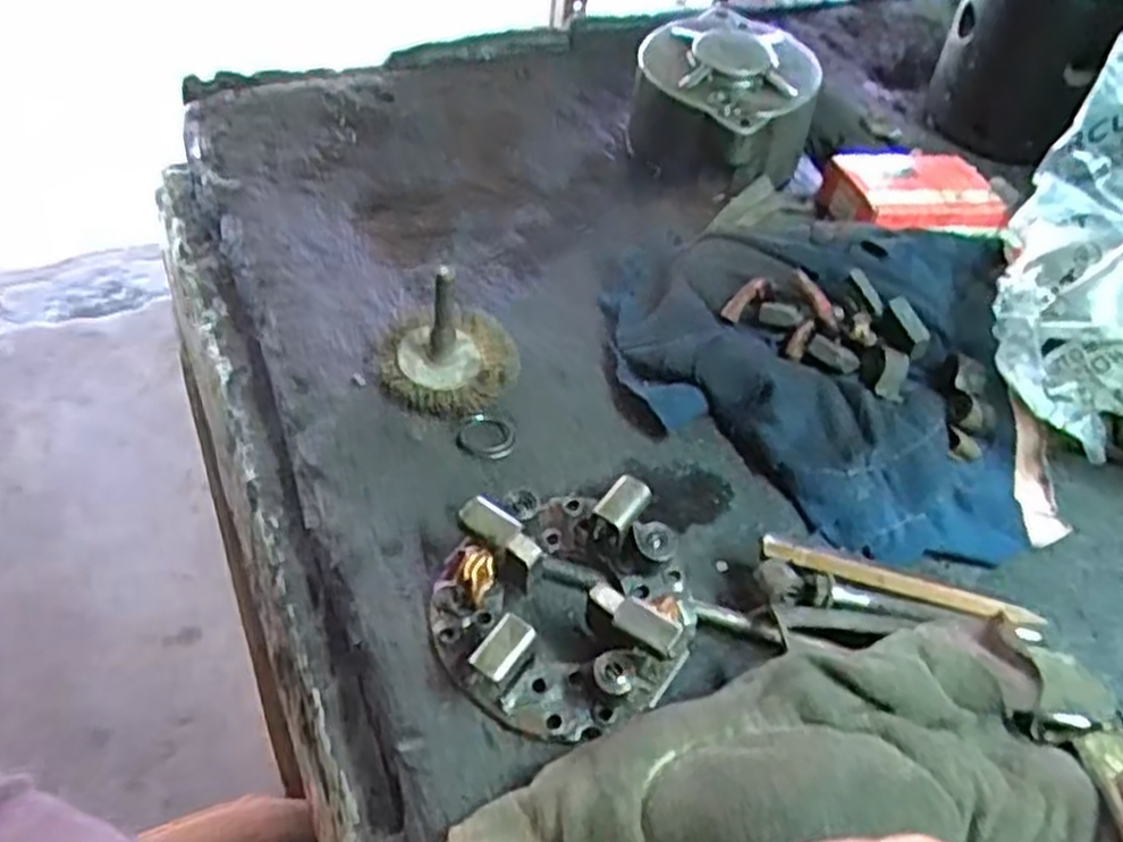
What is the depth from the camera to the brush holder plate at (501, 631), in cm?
23.9
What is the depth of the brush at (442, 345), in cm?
29.7
